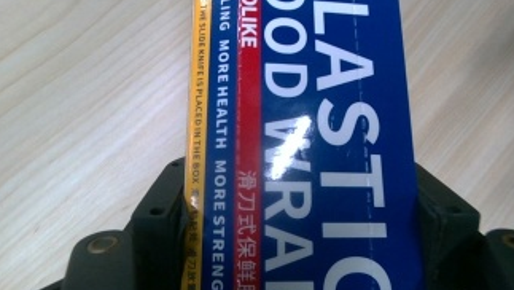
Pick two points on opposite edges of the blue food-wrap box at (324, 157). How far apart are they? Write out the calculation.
Physical size: about 5.6 cm
Endpoints: (186, 157), (412, 157)
Apparent size = 412 - 186 = 226 px
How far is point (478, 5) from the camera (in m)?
0.248
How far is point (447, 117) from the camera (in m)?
0.237
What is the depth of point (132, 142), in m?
0.195
